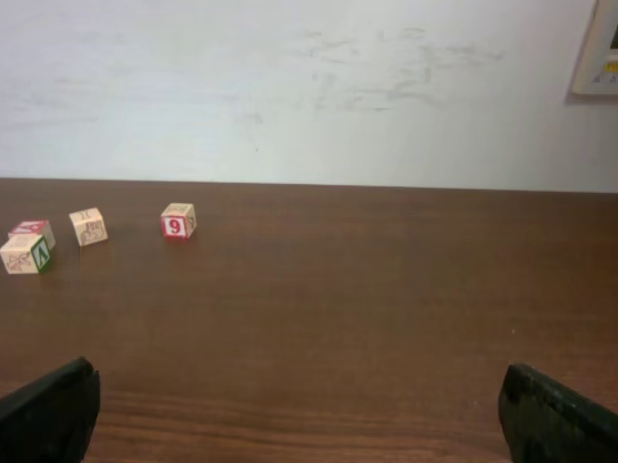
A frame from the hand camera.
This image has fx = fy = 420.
depth check: pixel column 528, row 374 vs pixel column 52, row 259, which is farther
Tell me briefly. -> Pixel column 52, row 259, it's more distant.
what depth is pixel column 349, row 85 at
Tell me briefly. -> That's 22.0 inches.
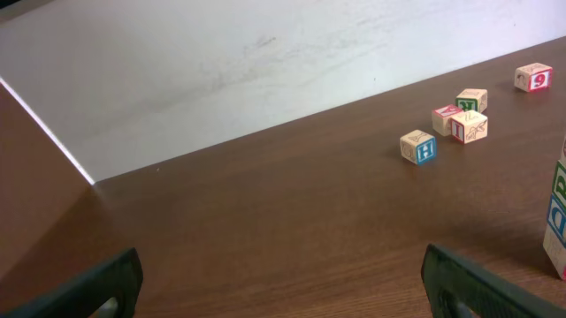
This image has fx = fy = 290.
depth check: pixel column 243, row 248 vs pixel column 84, row 151, which is farther
Tell me briefly. -> Pixel column 84, row 151, it's more distant.
what depth is pixel column 339, row 104 at
Tell me briefly. -> That's 24.1 inches.
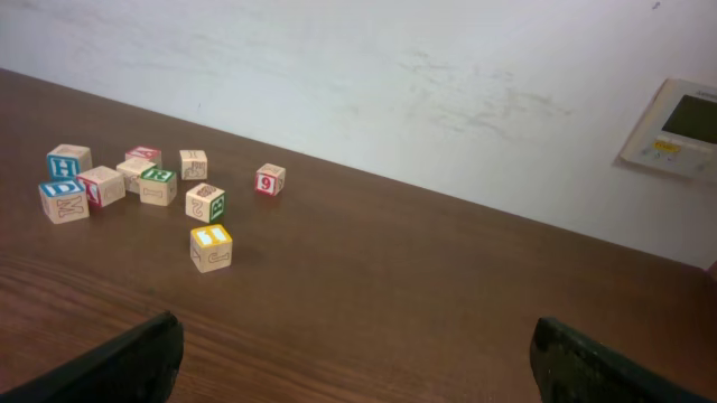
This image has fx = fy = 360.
depth check: pixel column 286, row 373 vs pixel column 156, row 106, which is farther
Tell me briefly. -> Pixel column 156, row 106, it's more distant.
what depth is pixel column 625, row 34 at
Tell me briefly. -> That's 19.1 inches.
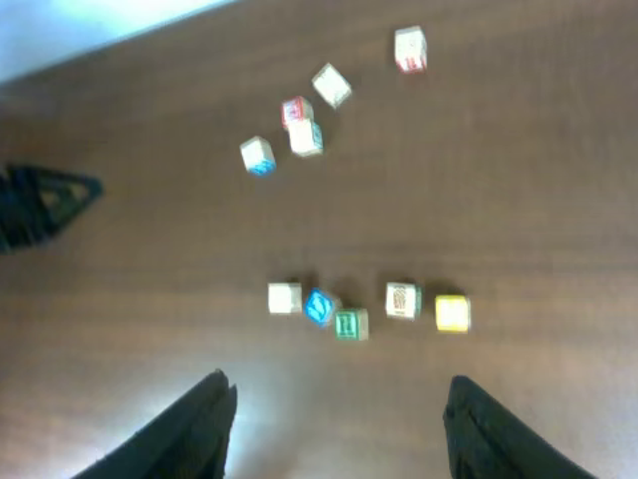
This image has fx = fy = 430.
depth check: pixel column 570, row 278 vs pixel column 328, row 125, which is farther
Tell me briefly. -> Pixel column 328, row 125, it's more distant.
what depth is pixel column 588, row 127 at
Tell me briefly. -> That's 16.4 inches.
